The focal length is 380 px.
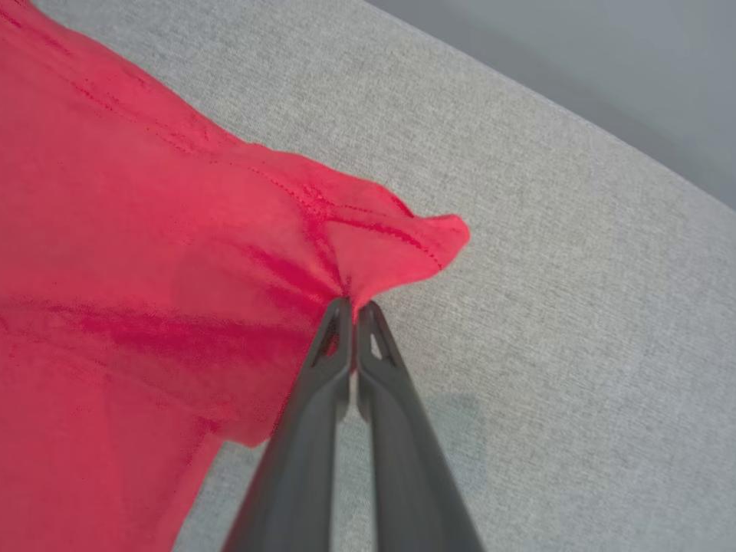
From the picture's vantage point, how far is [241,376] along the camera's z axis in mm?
150

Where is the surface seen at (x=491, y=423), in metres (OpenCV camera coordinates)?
(0.056, 0.067, 0.176)

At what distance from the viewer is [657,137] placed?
15.03 inches

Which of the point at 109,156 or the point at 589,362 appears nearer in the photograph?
the point at 109,156

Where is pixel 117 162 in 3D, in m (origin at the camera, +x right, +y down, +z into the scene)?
(-0.101, -0.046, 0.143)

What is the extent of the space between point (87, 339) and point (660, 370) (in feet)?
0.888

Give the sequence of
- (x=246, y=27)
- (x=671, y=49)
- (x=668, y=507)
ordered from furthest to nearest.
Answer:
1. (x=671, y=49)
2. (x=668, y=507)
3. (x=246, y=27)

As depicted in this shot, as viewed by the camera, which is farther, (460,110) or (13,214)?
(460,110)

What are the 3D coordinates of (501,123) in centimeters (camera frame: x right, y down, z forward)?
(6.7, -7.7, 19.4)

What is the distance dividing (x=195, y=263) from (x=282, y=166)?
0.178 ft

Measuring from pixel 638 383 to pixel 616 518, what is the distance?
0.068 m

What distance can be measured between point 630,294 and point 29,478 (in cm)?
28.1

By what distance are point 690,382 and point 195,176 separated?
269 millimetres

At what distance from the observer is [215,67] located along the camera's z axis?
0.514 ft

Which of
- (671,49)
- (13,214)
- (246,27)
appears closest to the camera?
(13,214)

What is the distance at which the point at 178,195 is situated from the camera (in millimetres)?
148

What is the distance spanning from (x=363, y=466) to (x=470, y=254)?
10.4 cm

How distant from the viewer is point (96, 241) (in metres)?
0.138

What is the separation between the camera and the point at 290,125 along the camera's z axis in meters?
0.163

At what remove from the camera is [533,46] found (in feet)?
1.124

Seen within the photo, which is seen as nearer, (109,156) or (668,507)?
(109,156)

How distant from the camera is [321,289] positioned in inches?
6.00

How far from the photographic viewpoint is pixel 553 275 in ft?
0.627
